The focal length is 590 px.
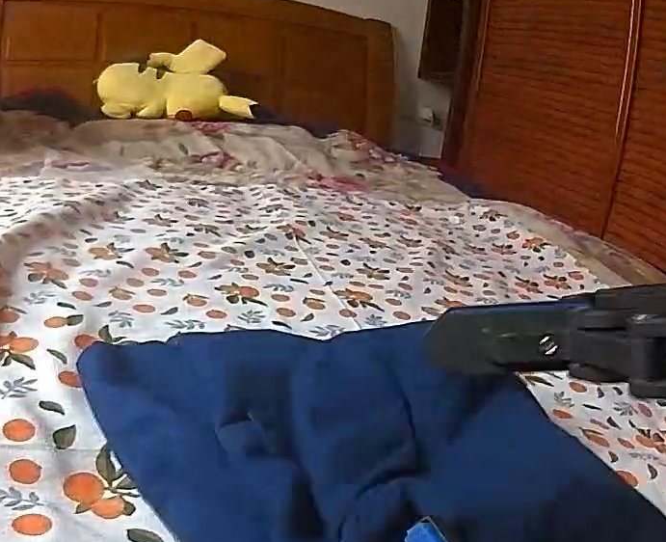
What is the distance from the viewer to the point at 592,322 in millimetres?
149

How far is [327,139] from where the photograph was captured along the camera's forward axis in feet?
6.20

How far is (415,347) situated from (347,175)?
4.376 feet

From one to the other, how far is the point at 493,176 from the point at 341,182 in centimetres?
58.4

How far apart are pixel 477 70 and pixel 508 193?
1.508ft

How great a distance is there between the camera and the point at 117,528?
0.27 metres

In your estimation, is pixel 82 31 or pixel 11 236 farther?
pixel 82 31

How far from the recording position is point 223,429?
30.8 centimetres

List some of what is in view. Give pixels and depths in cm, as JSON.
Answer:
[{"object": "dark blue garment", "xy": [339, 475], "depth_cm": 26.0}, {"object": "wooden headboard", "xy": [185, 32], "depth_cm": 187.7}, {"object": "yellow plush toy", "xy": [175, 85], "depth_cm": 172.6}]

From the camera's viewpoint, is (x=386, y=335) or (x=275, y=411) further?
(x=386, y=335)

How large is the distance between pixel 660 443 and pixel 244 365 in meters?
0.41

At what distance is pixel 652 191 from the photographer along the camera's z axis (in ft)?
4.01

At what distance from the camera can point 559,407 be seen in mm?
521

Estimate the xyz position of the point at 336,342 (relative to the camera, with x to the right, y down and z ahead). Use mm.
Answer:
(3, 46, 386)

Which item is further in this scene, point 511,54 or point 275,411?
point 511,54

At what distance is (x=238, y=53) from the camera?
195.7 cm

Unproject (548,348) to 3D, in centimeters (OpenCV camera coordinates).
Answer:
(6.2, 2.0, 16.0)

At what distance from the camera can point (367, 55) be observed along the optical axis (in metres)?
2.17
